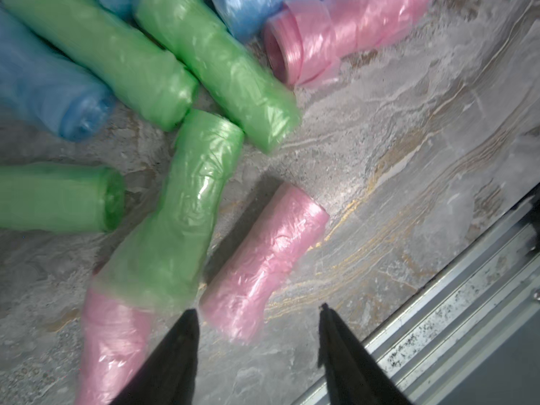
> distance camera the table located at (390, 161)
About 196 mm
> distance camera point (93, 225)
About 137 mm
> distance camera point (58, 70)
About 122 mm
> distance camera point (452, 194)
About 210 mm
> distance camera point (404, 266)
About 212 mm
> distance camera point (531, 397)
About 248 mm
